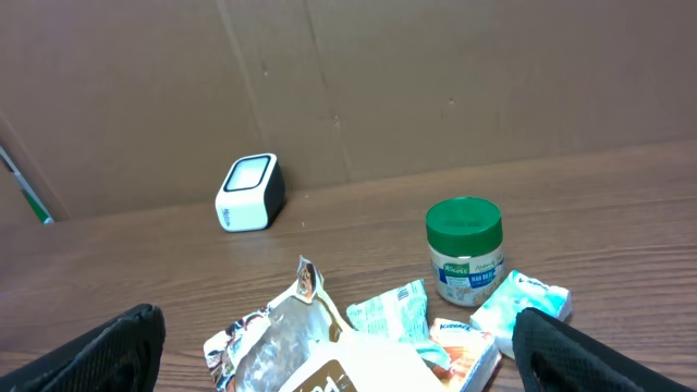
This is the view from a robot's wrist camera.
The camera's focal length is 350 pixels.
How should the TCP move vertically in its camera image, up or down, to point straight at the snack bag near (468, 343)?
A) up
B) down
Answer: B) down
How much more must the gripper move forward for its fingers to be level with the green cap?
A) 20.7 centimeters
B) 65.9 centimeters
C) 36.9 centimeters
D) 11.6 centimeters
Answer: A) 20.7 centimeters
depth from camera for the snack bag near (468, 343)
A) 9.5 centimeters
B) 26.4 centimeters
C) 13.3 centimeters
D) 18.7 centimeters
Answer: B) 26.4 centimeters
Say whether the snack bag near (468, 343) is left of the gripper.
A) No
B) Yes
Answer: A) No
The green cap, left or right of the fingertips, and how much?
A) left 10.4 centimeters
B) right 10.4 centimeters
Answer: B) right 10.4 centimeters
